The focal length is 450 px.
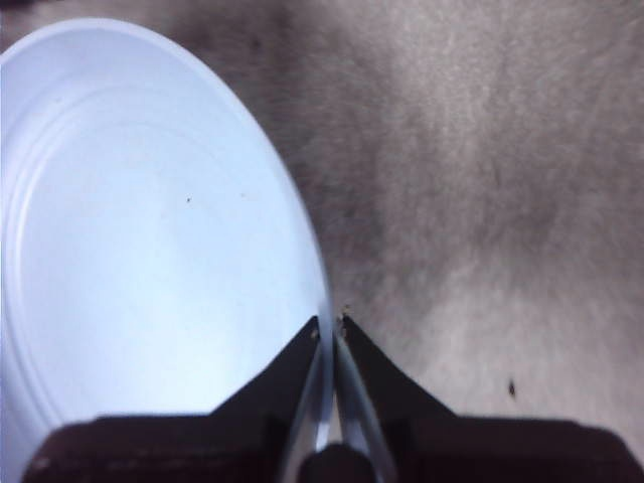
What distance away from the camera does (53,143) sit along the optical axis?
0.182 metres

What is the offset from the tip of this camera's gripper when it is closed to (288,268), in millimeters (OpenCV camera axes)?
(-15, -20, 29)

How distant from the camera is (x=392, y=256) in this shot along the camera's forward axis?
0.172 metres

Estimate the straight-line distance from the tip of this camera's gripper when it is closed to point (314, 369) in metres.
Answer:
0.023

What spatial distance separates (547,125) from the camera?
14.8 cm

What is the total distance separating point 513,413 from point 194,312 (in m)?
0.121

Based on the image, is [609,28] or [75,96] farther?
[75,96]

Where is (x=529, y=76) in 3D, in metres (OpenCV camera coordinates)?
(0.065, -0.053, 0.149)

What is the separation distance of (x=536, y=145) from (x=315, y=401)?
0.108m

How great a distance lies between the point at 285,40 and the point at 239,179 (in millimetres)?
67

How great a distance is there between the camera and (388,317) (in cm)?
17.4

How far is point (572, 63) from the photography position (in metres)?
0.143

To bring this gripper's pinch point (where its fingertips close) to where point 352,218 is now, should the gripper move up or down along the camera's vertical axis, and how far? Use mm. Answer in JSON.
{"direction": "up", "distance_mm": 38}

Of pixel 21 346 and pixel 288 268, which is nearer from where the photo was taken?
pixel 288 268

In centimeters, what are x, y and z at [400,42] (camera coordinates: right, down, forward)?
(2.6, -7.1, 16.5)

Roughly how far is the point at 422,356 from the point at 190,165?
110 millimetres

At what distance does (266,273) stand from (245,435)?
0.103 metres

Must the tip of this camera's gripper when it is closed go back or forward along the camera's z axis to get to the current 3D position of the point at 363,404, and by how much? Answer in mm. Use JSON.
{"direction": "back", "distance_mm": 36}

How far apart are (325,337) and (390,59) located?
0.349ft

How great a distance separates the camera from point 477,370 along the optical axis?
0.162m

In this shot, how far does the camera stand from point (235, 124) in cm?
15.1

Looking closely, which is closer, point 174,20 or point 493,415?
point 493,415

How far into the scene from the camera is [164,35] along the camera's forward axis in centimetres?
20.8

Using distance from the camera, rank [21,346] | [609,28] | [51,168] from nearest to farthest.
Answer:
[609,28]
[51,168]
[21,346]

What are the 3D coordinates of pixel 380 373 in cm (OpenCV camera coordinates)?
(1.1, 2.8, 9.5)

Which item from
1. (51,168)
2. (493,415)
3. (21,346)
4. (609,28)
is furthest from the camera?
(21,346)

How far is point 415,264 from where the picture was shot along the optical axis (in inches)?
6.63
